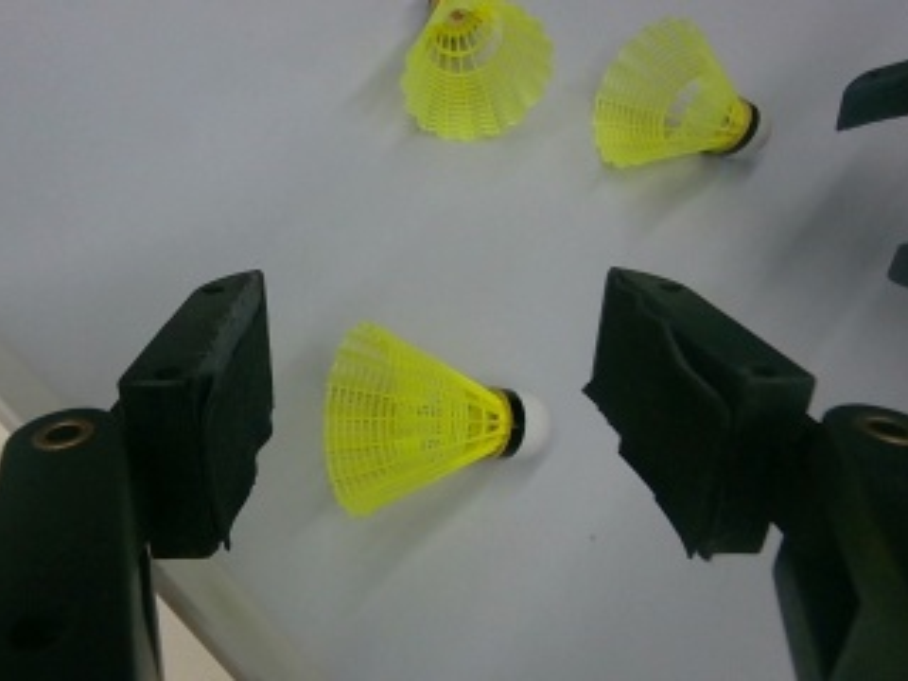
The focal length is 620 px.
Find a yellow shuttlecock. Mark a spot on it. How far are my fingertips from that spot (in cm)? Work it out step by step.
Where the fingertips would meet: at (446, 351), depth ≈ 11.2 cm
Yellow shuttlecock: at (455, 432), depth ≈ 21.1 cm
Ahead = object depth − fingertip depth = 21.1 − 11.2 = 9.9 cm
Right of the fingertips ≈ 1.2 cm
Down from the fingertips ≈ 2.9 cm
Total distance = √(ahead² + right² + down²) = √(9.9² + 1.2² + 2.9²) = 10.4 cm
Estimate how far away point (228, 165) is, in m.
0.268
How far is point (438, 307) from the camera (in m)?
0.262
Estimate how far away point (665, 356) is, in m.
0.087
